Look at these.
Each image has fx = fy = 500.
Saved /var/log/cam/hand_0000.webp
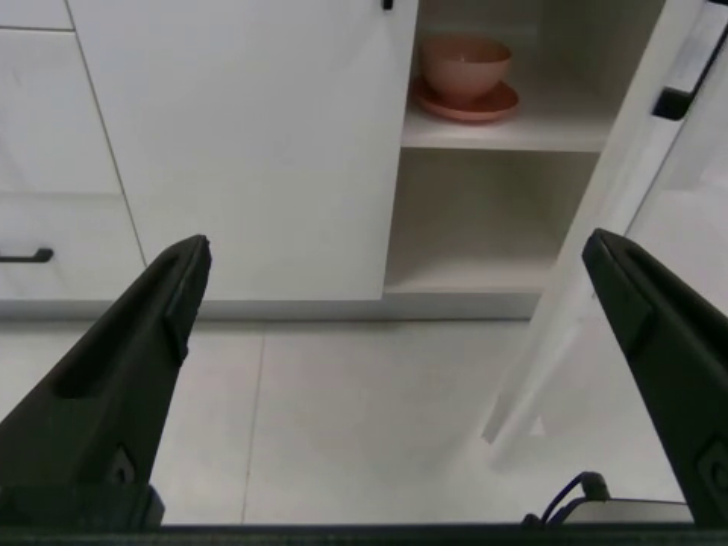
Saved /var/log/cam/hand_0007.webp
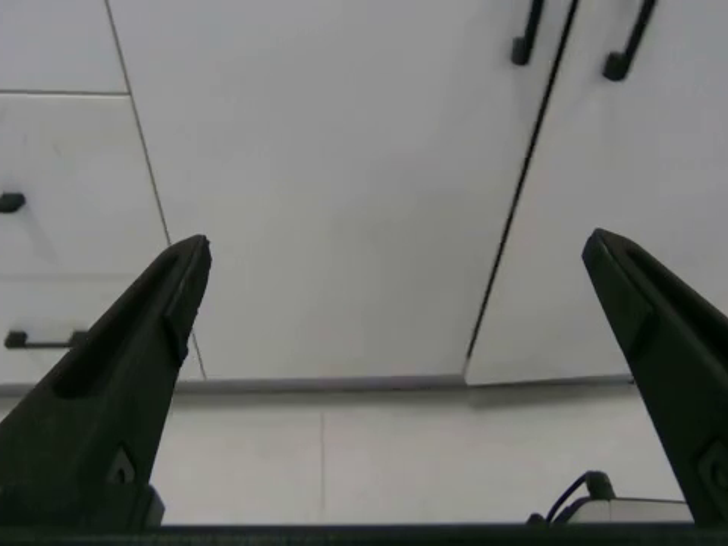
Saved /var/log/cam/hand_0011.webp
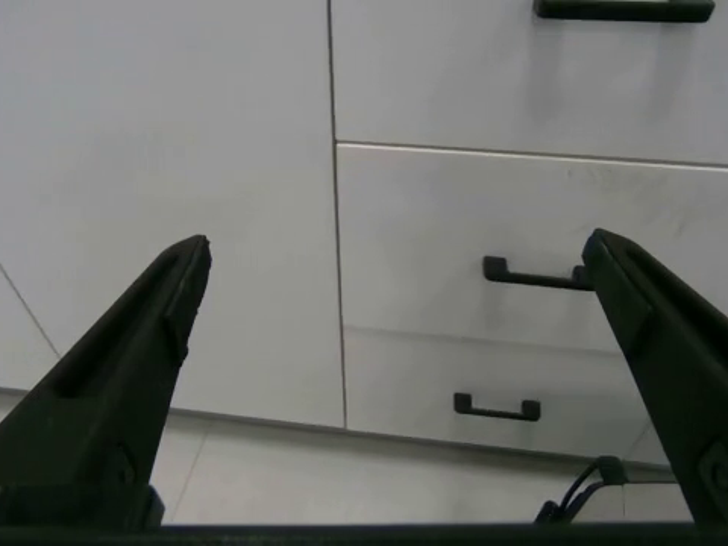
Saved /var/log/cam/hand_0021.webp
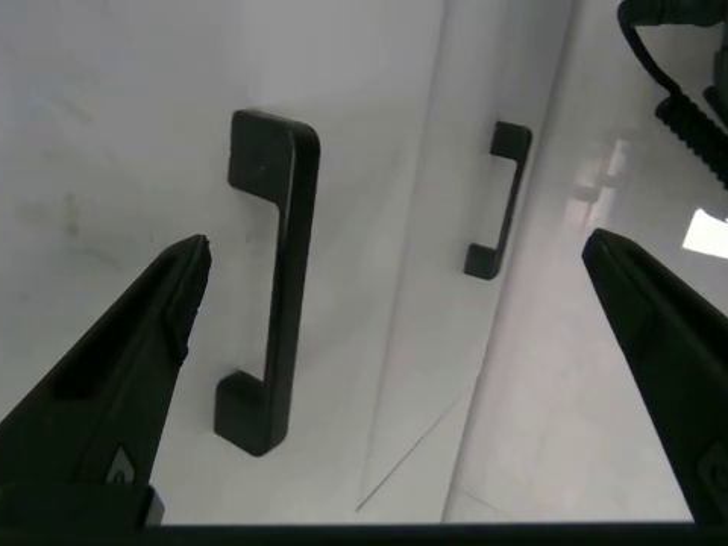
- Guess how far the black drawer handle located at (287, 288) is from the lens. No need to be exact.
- 14 cm
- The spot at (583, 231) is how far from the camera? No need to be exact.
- 48 cm
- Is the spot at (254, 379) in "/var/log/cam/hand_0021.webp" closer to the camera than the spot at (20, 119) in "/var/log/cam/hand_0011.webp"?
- Yes
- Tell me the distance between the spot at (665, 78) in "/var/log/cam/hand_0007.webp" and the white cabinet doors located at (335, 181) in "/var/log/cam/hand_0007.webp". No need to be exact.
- 33 cm
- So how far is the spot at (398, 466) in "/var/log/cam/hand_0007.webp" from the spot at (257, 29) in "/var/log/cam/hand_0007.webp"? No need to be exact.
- 62 cm
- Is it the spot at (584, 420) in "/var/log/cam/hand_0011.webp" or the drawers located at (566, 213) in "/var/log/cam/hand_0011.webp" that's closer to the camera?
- The drawers located at (566, 213) in "/var/log/cam/hand_0011.webp"
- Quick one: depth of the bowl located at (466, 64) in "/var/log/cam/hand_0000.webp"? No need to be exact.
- 71 cm
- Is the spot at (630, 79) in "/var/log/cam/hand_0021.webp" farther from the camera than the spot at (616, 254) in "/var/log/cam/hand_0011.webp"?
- Yes
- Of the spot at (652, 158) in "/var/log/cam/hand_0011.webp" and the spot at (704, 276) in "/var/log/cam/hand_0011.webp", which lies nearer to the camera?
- The spot at (652, 158) in "/var/log/cam/hand_0011.webp"
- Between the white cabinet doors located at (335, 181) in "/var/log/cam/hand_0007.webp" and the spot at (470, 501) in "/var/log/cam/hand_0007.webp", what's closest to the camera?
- The white cabinet doors located at (335, 181) in "/var/log/cam/hand_0007.webp"
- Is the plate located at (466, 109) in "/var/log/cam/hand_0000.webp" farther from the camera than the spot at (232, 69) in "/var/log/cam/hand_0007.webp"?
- Yes
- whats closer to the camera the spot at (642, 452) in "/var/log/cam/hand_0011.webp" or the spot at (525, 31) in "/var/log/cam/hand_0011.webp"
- The spot at (525, 31) in "/var/log/cam/hand_0011.webp"
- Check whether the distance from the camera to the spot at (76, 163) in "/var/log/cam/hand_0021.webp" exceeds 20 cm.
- No
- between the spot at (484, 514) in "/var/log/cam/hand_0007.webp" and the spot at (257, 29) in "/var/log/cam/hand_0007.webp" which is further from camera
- The spot at (484, 514) in "/var/log/cam/hand_0007.webp"
